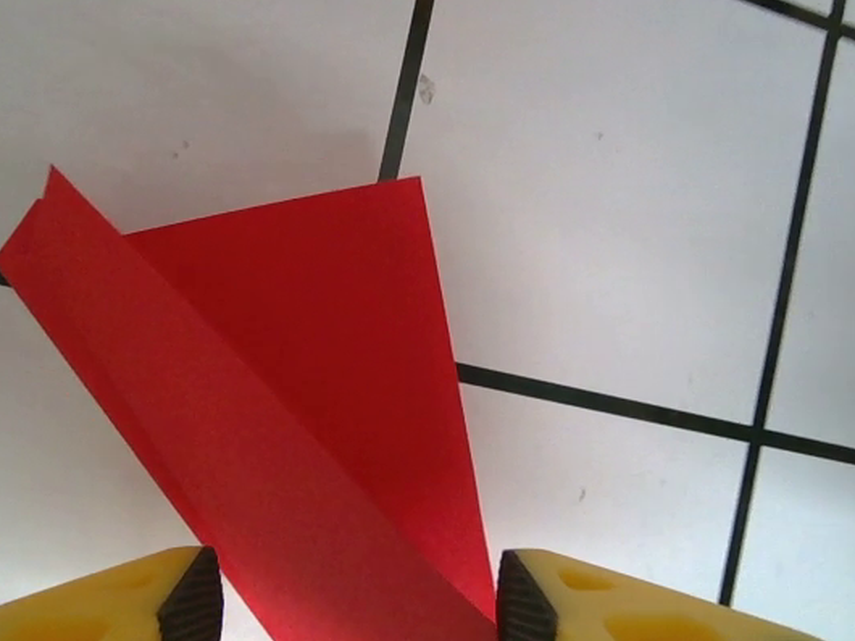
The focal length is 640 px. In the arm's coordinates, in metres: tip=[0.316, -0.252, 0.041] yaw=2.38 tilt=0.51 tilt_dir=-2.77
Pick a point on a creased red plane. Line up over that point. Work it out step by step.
Creased red plane: pixel (305, 389)
Spot straight below the gripper: (317, 512)
Error right in the image ≈ -0.003 m
Error up in the image ≈ 0.025 m
Image right, in the arm's axes = (cos(yaw), sin(yaw)) = (cos(2.38), sin(2.38)) = (-0.724, 0.690)
Image up, in the arm's axes = (-sin(yaw), cos(yaw)) = (-0.690, -0.724)
Move = error right · image right + error up · image up = -0.003 · (-0.724, 0.690) + 0.025 · (-0.690, -0.724) = (-0.015, -0.020) m
New position = tip + move = (0.316, -0.252) + (-0.015, -0.020) = (0.301, -0.272) m
Length of the move = √((-0.015)² + (-0.020)²) = 0.025 m
Already lined up (within 0.02 m)? 0.025 ≥ 0.02, so no
